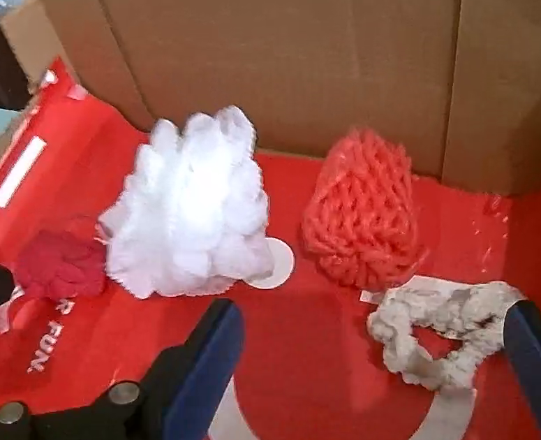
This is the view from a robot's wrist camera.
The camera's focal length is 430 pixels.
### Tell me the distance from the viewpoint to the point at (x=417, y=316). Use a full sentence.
The depth of the point at (x=417, y=316) is 0.177 meters.

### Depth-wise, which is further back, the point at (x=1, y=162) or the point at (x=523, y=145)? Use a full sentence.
Of the point at (x=1, y=162) and the point at (x=523, y=145), the more distant from the viewpoint is the point at (x=1, y=162).

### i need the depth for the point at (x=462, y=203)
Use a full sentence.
The point at (x=462, y=203) is at a depth of 0.231 meters.

